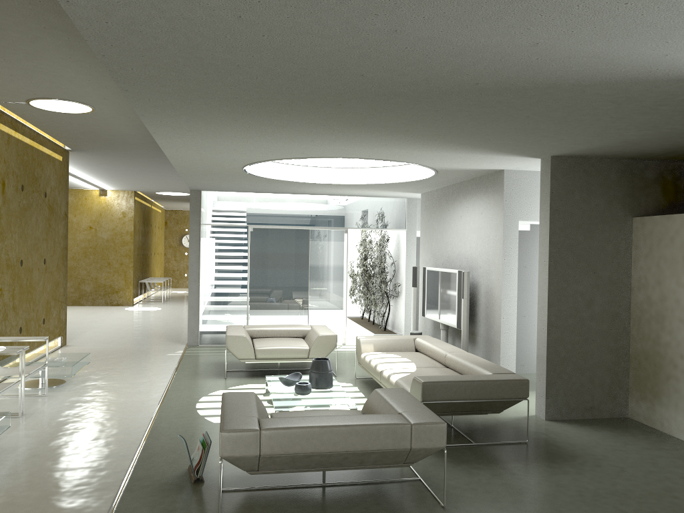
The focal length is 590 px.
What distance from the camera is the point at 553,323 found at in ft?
19.9

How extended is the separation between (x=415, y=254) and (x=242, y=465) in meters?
7.65

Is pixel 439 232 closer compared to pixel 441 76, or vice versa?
pixel 441 76

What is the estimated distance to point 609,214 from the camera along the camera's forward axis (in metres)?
6.16

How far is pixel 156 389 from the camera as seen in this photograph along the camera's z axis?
279 inches

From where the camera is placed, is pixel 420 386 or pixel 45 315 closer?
pixel 420 386

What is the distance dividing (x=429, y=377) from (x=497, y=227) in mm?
2639

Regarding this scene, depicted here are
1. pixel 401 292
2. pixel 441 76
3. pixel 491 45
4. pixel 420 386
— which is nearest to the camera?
pixel 491 45

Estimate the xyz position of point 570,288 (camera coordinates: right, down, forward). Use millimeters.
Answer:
(2344, 333, 6087)

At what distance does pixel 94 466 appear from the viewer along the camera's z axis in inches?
179

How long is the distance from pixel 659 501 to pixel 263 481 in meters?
2.78

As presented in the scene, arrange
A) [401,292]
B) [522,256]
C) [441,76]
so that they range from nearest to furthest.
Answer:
[441,76], [522,256], [401,292]

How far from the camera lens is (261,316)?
10.5 metres

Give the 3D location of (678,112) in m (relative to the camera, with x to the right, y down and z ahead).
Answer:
(2.35, -1.00, 4.12)

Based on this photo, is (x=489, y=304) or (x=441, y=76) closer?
(x=441, y=76)

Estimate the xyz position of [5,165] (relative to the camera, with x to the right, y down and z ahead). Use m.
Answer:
(-4.14, -1.11, 7.29)

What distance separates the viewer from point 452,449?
5093 mm

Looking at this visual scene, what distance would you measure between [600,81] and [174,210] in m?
23.0

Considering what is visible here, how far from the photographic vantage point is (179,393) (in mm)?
6909

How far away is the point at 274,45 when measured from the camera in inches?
115

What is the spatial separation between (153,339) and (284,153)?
608 cm

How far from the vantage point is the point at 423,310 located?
9.22m

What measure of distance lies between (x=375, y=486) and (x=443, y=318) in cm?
431
